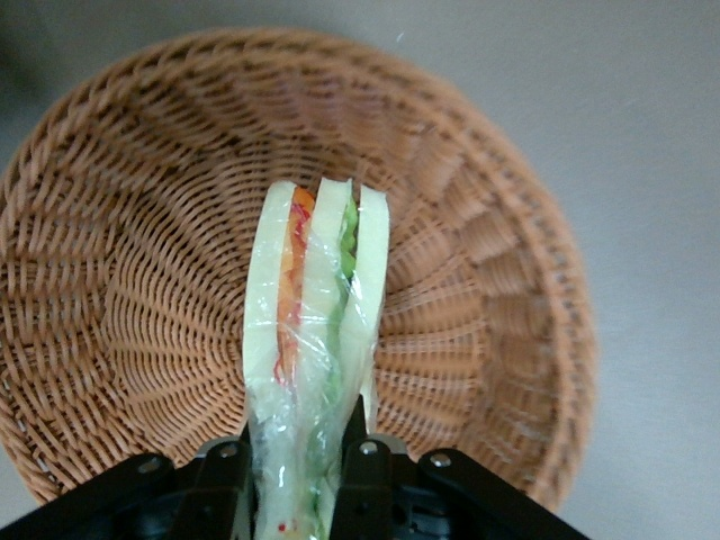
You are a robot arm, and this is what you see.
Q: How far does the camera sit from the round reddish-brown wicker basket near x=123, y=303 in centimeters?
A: 24.7
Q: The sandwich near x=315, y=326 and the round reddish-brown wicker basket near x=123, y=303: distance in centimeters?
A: 16.1
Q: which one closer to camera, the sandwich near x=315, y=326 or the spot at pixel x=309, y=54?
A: sandwich near x=315, y=326
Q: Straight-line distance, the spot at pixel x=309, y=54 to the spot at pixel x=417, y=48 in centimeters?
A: 6.8
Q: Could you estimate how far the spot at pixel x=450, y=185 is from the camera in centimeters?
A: 19.4
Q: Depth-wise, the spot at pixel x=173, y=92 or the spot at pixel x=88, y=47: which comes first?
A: spot at pixel x=173, y=92
